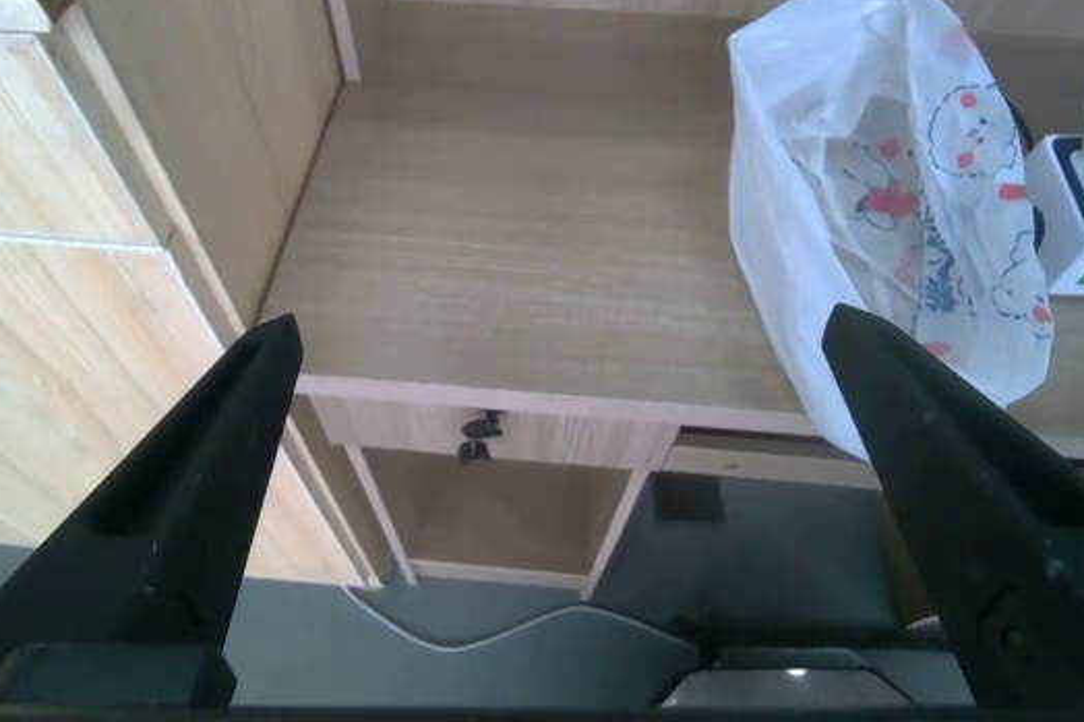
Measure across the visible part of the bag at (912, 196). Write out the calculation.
Real size ≈ 20.2 cm
Edges: (739, 262), (1024, 154)
Size in the image = √((1024 - 739)² + (262 - 154)²) = 305 px
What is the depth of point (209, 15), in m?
0.395
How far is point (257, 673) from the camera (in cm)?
102.0
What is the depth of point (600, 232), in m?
0.539
